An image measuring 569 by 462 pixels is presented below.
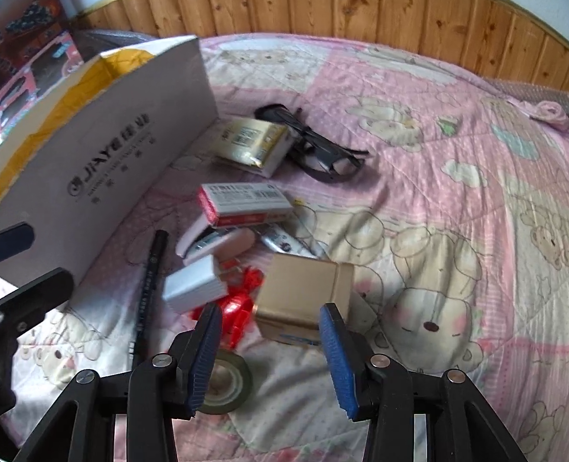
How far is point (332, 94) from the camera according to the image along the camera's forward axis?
34.2cm

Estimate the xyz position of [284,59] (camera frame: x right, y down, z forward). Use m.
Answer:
(0.006, -0.324, 0.428)

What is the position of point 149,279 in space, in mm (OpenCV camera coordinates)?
(-110, 39, 195)

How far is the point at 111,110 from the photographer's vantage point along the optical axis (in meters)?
0.18

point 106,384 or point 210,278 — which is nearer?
point 106,384

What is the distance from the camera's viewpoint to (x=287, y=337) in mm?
160

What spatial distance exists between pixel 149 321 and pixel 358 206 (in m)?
0.20

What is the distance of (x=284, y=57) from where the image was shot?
43.2 cm

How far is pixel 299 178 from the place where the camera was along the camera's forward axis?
0.26 meters

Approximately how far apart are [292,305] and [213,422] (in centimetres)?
10.3

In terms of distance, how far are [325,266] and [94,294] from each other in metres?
0.21

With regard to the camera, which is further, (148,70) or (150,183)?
(150,183)

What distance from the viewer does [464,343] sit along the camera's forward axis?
16.0 cm

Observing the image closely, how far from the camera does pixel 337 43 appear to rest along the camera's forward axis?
44.2 centimetres

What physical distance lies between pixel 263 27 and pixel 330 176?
1.560 feet

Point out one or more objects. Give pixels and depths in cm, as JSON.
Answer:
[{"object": "stapler", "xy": [215, 244], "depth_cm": 19.4}, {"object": "tape roll", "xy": [224, 382], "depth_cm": 14.9}, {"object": "quilt", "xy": [465, 179], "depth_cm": 24.8}, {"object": "gold box", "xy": [306, 295], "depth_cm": 14.6}]

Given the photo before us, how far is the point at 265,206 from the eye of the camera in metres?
0.20

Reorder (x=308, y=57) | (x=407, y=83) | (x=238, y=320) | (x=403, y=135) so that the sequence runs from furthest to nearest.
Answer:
1. (x=308, y=57)
2. (x=407, y=83)
3. (x=403, y=135)
4. (x=238, y=320)
